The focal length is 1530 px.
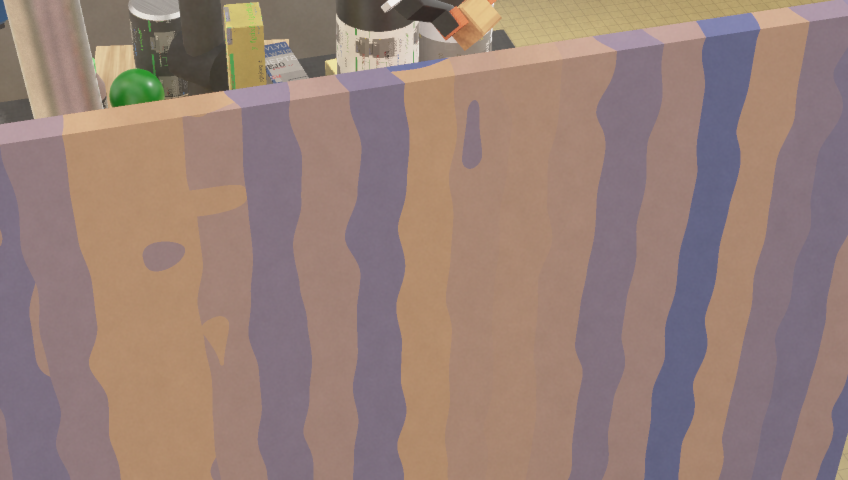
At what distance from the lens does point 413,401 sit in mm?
1067

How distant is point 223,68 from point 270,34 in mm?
488

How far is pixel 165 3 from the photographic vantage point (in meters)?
1.696

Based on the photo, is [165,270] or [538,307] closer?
[165,270]

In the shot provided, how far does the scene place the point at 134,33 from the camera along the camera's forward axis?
170.2cm

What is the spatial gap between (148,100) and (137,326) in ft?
2.486

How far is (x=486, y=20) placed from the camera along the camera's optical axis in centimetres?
121.0

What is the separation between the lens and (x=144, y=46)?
5.581 ft

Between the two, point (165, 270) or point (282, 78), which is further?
point (282, 78)

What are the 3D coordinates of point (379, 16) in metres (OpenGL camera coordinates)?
(-0.045, 0.228, -1.561)

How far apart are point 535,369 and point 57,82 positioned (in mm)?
406

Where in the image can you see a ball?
(135, 88)

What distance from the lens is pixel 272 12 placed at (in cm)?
205.2

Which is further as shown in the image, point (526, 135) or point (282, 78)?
point (282, 78)

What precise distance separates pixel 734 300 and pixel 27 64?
21.31 inches

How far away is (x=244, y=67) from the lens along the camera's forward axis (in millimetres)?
1506

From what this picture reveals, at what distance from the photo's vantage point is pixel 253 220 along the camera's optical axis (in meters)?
0.928

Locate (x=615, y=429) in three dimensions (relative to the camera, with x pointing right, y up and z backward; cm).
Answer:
(14.4, -14.3, -115.2)
